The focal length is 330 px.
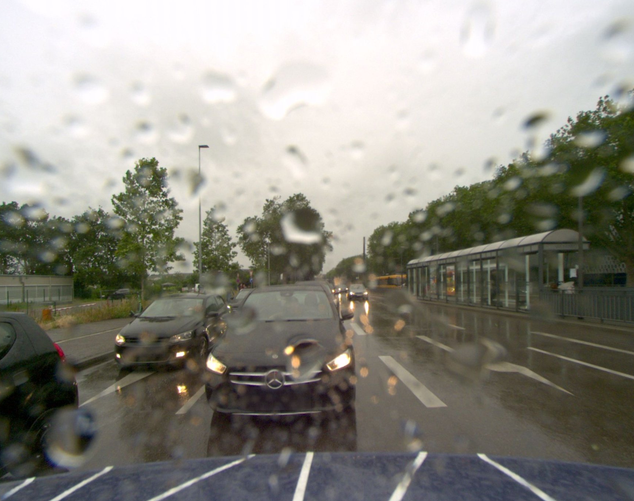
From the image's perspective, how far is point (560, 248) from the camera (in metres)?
12.3

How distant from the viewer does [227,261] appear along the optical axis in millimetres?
32017

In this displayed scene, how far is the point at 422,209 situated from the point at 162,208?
61647 millimetres

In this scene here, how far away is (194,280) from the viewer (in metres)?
73.8

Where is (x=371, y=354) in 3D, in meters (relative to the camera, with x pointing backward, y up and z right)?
(-7.50, -2.40, 1.25)

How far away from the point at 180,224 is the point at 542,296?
1811 cm

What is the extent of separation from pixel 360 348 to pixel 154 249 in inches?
554

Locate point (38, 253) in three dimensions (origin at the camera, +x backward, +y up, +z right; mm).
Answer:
(-59512, -746, -50254)

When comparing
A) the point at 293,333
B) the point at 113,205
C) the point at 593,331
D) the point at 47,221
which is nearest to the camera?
the point at 293,333

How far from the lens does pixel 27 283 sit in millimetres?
45217

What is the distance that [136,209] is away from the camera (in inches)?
714

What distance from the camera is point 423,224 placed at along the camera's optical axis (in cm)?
6884

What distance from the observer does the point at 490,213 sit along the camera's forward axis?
4371 centimetres

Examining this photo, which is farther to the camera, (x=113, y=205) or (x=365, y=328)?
(x=113, y=205)

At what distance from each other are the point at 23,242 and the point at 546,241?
242 ft

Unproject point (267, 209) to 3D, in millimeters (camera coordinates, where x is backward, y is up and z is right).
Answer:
(-61978, 7160, -9104)

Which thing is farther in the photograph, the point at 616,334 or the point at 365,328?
the point at 365,328

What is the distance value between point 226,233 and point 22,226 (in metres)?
45.9

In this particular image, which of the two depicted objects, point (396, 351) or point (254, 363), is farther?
point (396, 351)

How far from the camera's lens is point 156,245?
18.3 m

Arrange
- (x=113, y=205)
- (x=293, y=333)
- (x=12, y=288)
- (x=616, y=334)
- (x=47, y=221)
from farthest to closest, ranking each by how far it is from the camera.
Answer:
1. (x=47, y=221)
2. (x=12, y=288)
3. (x=113, y=205)
4. (x=616, y=334)
5. (x=293, y=333)

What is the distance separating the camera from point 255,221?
196ft

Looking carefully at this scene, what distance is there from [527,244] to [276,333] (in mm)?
12584
